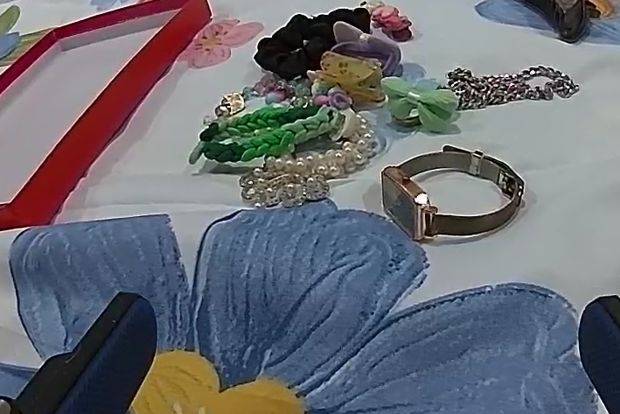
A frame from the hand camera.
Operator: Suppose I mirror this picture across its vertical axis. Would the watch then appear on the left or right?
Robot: left
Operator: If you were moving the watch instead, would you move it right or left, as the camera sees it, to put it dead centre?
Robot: left
